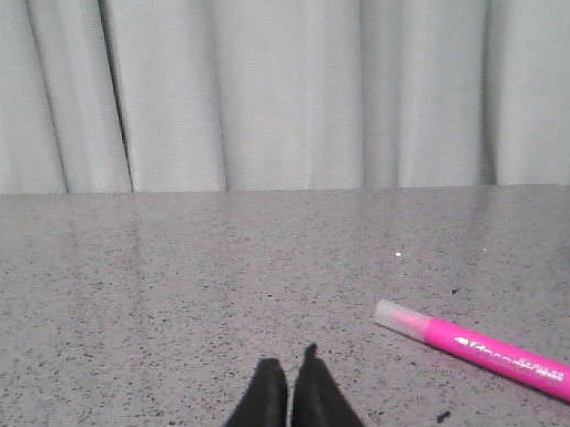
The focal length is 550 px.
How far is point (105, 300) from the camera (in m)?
0.375
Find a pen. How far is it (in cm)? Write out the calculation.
Location: (558, 379)
Endpoints: (493, 370), (503, 343)
Size in the image = sqrt((503 - 493)**2 + (370 - 343)**2) = 29 px
Actual size ~ 1.5 cm
Depth = focal length * actual size / size in the image = 550 * 1.5 / 29 = 28.4 cm
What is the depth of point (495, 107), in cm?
62.5
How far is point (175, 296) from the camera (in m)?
0.379
